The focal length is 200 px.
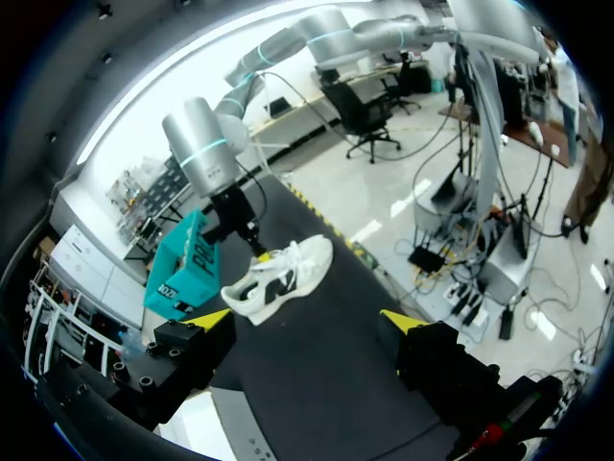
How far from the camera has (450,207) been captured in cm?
88.3

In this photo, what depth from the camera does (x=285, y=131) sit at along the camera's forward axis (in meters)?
3.150

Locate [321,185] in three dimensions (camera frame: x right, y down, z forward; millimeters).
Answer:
(158, -549, 2184)

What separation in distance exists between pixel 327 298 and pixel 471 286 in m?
0.859

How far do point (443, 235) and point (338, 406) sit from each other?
105.0 cm

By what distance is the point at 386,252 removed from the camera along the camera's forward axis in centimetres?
119.7

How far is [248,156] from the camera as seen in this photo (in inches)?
119.47

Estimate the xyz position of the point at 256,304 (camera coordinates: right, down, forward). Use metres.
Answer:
(-0.116, 0.157, 0.433)

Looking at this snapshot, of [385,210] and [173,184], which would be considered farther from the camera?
[173,184]

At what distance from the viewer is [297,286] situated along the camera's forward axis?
454 mm

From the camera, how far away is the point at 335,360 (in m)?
0.338

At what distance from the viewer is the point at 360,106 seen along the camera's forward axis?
1615mm

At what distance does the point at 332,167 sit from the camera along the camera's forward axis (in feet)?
7.693

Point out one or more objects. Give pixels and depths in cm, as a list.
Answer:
- sneaker (279, 282): 44.4 cm

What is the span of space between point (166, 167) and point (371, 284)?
3.064 metres

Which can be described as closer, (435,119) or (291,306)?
(291,306)

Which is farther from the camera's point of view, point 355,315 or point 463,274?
point 463,274

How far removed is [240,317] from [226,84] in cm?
325.6
